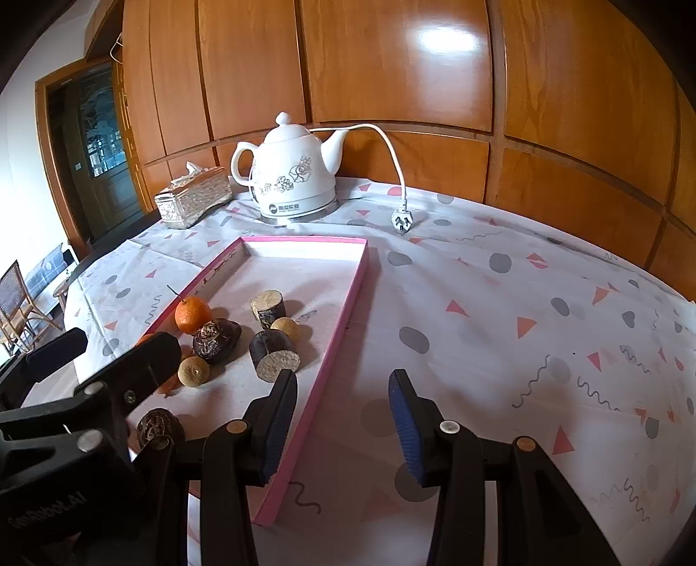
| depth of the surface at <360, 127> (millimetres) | 424 |
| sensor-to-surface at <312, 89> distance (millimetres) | 424 |
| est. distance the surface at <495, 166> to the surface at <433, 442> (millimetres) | 473 |
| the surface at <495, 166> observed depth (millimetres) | 366 |
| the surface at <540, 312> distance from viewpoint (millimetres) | 247 |
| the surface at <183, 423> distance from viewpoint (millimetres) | 174 |
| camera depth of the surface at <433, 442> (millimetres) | 70 |
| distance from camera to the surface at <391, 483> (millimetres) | 141 |
